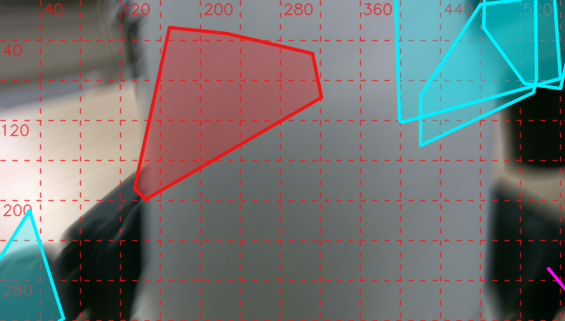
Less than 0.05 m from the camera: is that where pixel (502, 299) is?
nope
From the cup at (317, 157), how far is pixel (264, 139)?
About 0.009 m.
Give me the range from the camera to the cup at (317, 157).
Around 0.048 m.
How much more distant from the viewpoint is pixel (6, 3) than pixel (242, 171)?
My estimate is 1.205 m.
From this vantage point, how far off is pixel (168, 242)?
0.059 m or so.
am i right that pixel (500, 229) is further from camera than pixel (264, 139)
yep
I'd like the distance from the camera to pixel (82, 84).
Pixel (82, 84) sits about 1.687 m away.
